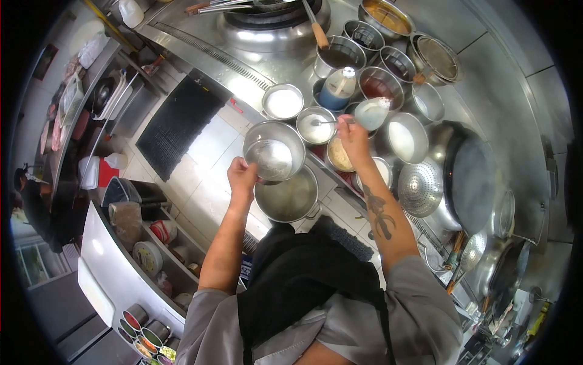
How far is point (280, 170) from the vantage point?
61.7cm

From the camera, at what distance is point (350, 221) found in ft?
4.54

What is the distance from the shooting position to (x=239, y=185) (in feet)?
1.40

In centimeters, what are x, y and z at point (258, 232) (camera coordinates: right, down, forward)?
(-27.3, 36.0, 139.0)

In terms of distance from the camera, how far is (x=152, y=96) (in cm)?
116.2

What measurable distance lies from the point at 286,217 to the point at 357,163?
59.8cm

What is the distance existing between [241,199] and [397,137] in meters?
0.56

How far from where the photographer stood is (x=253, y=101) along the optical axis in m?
0.64

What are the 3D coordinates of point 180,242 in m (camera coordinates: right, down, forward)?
(-0.780, 0.391, 1.082)

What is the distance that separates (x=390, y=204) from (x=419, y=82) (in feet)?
1.35

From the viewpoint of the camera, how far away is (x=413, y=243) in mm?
352

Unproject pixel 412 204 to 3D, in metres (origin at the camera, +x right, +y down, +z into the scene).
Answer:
(0.497, 0.076, 0.664)

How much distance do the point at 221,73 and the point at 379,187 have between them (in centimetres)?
66.8

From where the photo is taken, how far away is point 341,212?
139.7 cm

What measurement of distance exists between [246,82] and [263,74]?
103 millimetres

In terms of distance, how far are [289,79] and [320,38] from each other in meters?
0.29

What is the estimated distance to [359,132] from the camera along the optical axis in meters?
0.41

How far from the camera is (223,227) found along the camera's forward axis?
40.4 centimetres
